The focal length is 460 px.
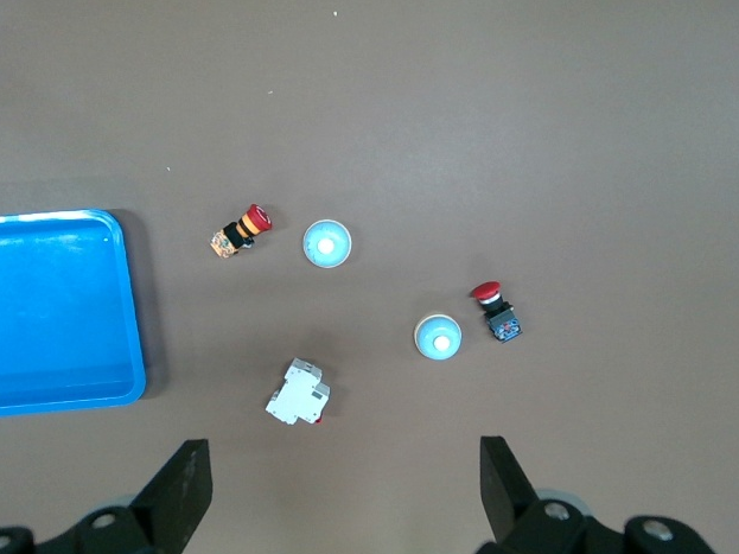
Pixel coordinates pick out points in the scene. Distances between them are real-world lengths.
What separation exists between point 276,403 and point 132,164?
37.1cm

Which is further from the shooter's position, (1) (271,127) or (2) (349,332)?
(2) (349,332)

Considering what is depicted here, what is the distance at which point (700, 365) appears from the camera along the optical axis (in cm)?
65.1

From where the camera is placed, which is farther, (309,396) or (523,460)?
(523,460)

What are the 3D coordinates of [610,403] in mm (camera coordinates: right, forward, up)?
(351, 658, -185)

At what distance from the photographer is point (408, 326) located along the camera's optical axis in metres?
0.64

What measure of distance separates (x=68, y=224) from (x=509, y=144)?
0.59 metres

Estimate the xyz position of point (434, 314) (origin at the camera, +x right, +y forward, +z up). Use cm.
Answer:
(9.1, 63.8, -5.3)

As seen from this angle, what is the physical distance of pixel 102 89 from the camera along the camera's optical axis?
0.59 meters

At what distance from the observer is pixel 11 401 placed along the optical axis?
0.62 m

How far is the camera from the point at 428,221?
62.0cm

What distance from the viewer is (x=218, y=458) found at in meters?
0.66

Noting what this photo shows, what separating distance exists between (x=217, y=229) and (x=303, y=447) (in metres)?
0.33

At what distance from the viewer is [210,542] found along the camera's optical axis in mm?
682

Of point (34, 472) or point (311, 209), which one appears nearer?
point (311, 209)

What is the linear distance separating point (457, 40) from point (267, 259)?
378mm

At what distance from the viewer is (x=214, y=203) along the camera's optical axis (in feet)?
2.01

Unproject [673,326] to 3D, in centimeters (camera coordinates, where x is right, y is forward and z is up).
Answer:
(43.3, 64.3, -7.1)

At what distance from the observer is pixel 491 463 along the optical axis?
133 millimetres

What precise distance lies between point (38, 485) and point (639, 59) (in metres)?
1.02

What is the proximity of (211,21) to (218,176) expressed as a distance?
19.3 centimetres
